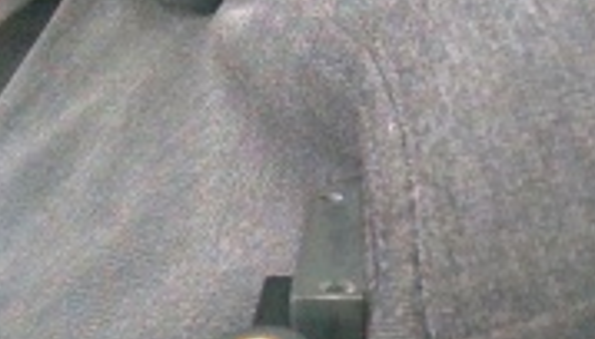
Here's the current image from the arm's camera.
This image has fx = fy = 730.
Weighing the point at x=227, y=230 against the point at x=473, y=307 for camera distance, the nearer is the point at x=473, y=307.
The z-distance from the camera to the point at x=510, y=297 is 70mm.
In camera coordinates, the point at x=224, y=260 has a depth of 141mm.
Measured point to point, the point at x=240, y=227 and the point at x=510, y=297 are 82mm apart.
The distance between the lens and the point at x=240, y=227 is 145mm.
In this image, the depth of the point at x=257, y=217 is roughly 143mm.
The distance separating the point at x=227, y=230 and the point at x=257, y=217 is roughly 8mm.
